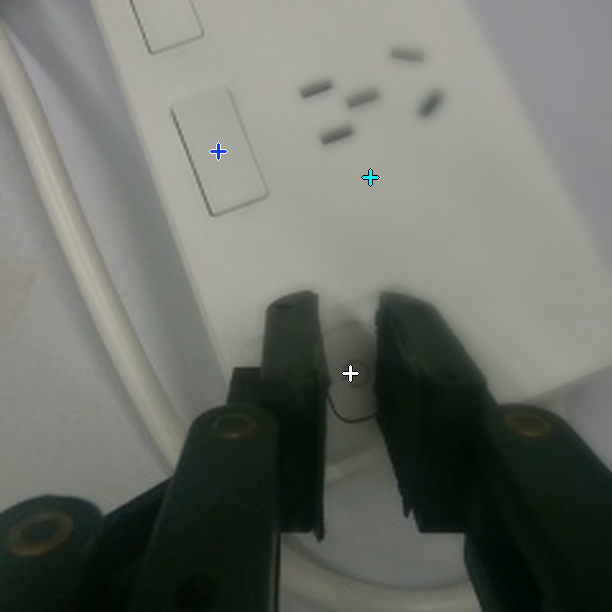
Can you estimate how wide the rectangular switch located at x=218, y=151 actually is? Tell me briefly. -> Probably around 14 millimetres.
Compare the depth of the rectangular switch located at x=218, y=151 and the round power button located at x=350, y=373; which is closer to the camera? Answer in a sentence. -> The round power button is closer to the camera.
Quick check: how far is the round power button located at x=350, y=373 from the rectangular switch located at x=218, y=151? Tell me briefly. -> Estimated: 62 millimetres.
